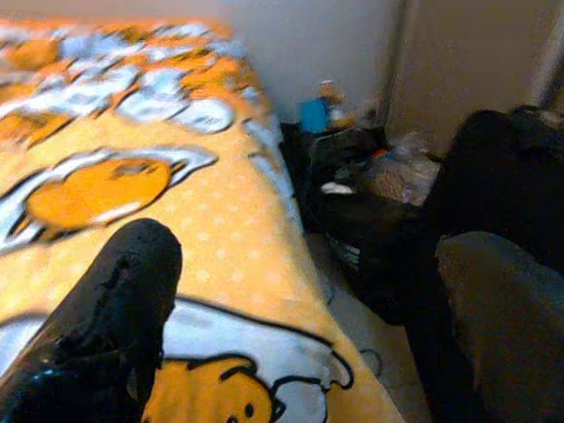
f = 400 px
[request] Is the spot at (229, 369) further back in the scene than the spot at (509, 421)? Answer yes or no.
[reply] yes
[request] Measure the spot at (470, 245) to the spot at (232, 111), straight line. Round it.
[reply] roughly 0.59 meters
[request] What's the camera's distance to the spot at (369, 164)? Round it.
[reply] roughly 1.15 meters
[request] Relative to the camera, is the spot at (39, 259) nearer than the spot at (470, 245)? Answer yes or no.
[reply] no
